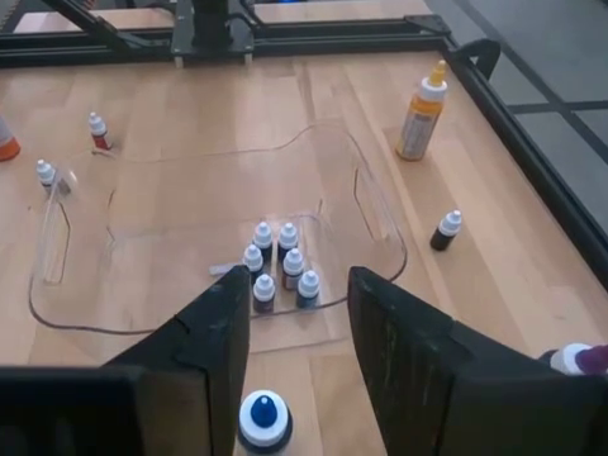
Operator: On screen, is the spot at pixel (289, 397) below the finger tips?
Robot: Yes.
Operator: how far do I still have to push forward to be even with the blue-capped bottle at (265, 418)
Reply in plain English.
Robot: Roughly 8.0 centimetres.
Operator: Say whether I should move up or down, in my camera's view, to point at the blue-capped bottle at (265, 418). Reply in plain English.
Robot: I'd say down.
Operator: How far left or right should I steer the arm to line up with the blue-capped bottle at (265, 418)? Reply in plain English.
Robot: 0.8 centimetres to the left to line up with the blue-capped bottle at (265, 418).
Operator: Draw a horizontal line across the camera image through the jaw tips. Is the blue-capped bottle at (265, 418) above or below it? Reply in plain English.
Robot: The blue-capped bottle at (265, 418) appears below the jaw tips in the camera image.
